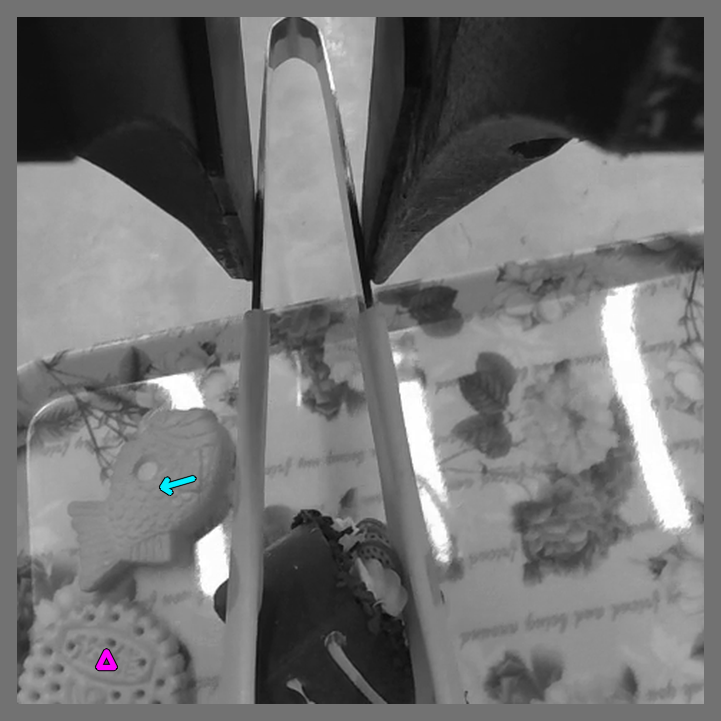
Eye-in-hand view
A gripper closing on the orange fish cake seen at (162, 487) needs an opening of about 1.3 inches.
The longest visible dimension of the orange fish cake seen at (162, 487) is 2.5 inches.
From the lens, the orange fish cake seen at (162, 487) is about 7.3 inches away.
